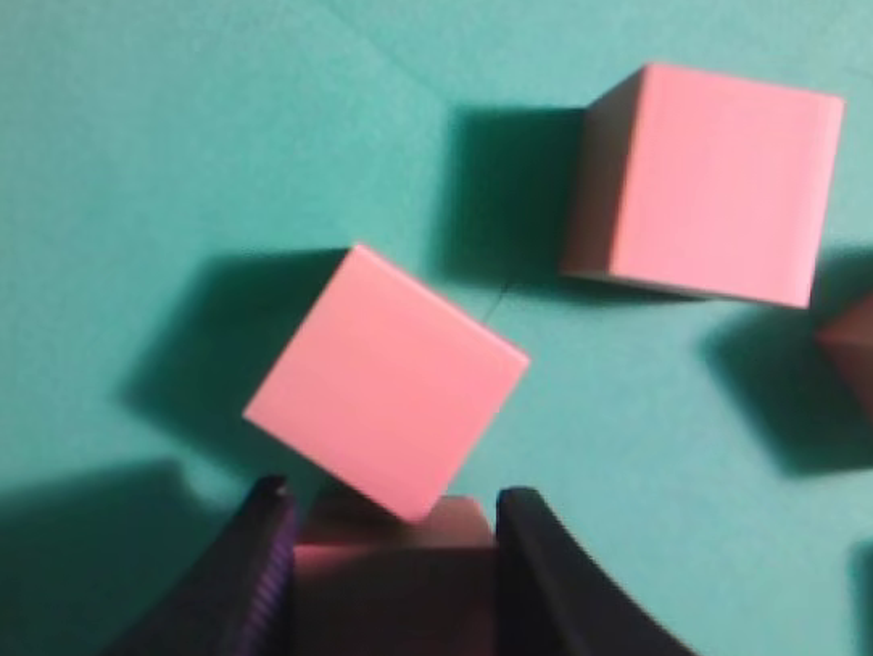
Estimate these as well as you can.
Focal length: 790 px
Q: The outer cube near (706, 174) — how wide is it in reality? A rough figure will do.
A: 4 centimetres
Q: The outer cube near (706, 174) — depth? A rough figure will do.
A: 11 centimetres
